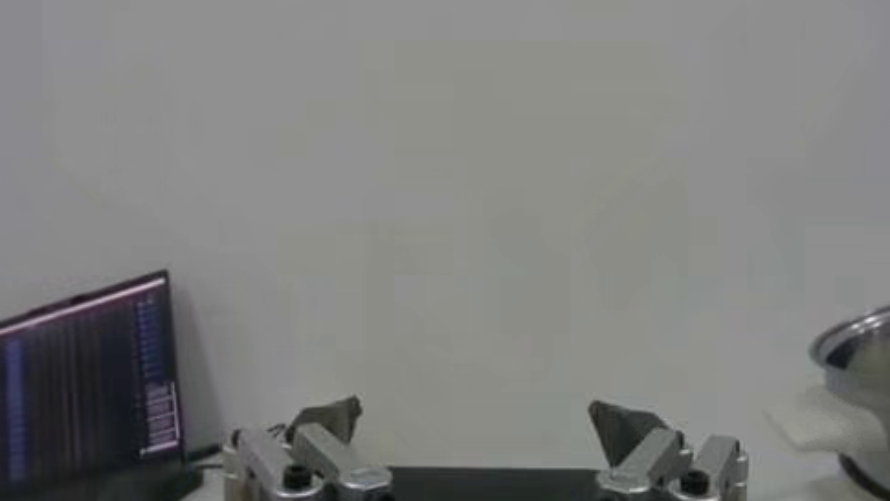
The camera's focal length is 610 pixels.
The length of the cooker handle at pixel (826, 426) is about 64 mm.
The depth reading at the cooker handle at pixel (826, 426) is 338 mm.
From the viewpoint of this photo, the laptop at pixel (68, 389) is 796 mm away.
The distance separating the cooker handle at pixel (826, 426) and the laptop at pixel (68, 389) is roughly 861 mm.
